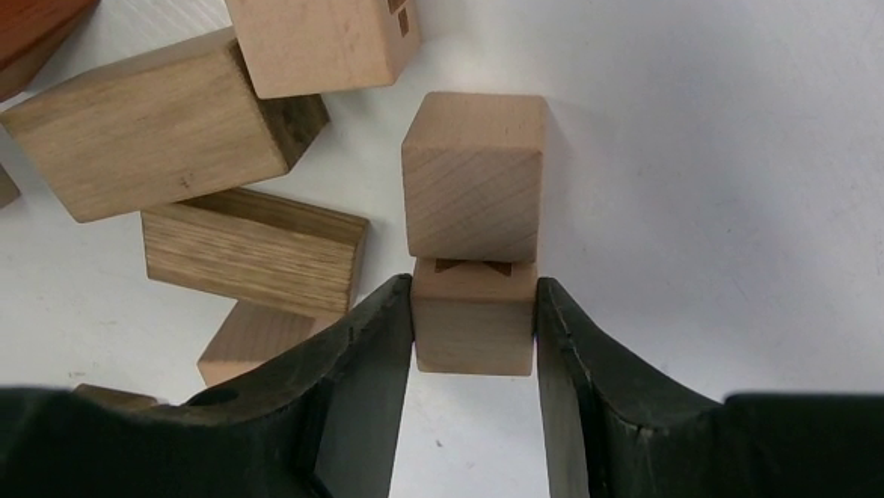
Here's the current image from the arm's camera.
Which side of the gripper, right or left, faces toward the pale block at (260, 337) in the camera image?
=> Left
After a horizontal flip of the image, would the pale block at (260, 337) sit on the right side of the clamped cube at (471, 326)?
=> Yes
